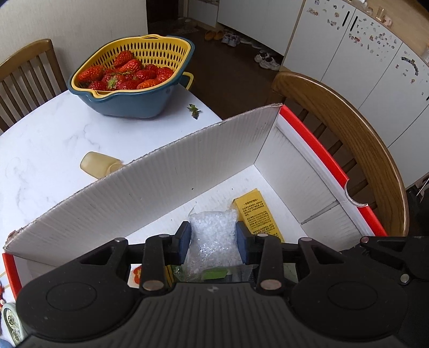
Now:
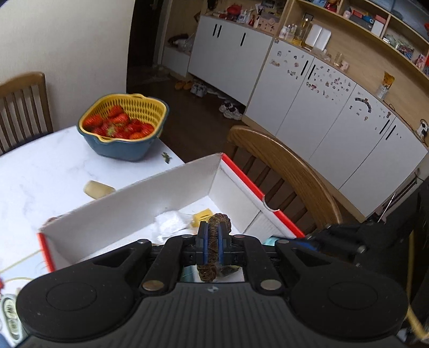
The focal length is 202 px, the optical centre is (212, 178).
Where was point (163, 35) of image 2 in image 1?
out of view
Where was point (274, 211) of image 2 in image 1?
[359, 206]
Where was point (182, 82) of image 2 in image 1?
[212, 32]
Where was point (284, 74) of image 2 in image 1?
[324, 23]
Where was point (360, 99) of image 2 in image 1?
[407, 60]
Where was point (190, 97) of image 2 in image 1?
[221, 47]
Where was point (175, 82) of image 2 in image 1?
[204, 33]
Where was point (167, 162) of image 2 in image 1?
[196, 117]
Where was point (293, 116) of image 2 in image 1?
[335, 69]
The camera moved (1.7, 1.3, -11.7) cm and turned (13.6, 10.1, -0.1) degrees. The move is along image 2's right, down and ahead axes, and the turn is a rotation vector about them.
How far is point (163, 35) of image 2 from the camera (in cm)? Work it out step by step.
Same point in image 1: out of view, so can't triangulate
Estimated depth ≈ 231.5 cm
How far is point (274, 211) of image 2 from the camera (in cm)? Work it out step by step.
Same point in image 1: (359, 206)
Lens distortion: too large to triangulate
Estimated depth ≈ 26.7 cm
